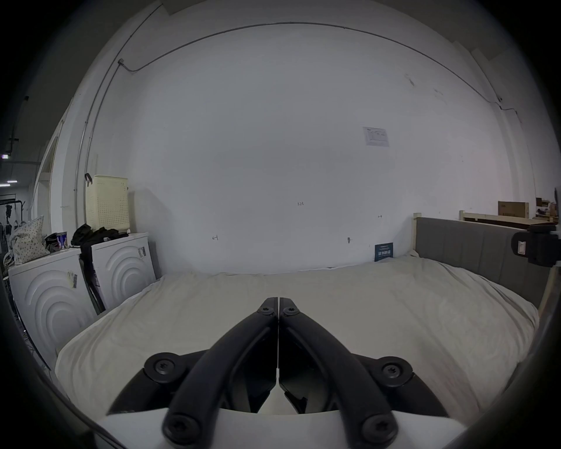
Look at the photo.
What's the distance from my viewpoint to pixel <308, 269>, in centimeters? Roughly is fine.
117 centimeters

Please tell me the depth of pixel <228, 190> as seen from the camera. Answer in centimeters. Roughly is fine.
115 centimeters

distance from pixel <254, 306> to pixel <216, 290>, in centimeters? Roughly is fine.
30 centimeters

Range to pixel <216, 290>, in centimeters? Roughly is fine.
85 centimeters

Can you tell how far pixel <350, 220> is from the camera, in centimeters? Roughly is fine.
113 centimeters

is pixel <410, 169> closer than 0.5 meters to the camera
no

